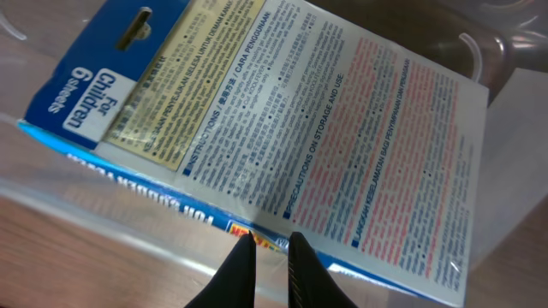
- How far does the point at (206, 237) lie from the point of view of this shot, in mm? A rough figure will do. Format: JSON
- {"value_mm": 220}
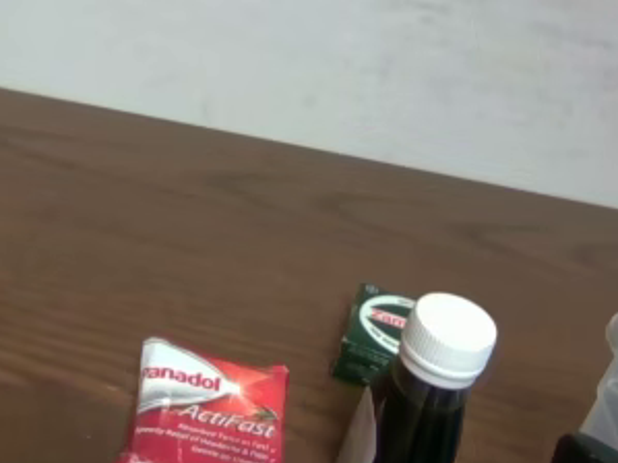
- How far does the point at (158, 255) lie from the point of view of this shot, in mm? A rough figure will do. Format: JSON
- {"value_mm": 427}
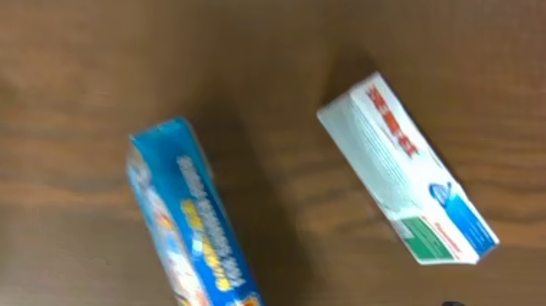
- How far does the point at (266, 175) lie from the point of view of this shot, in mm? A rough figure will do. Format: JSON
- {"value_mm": 309}
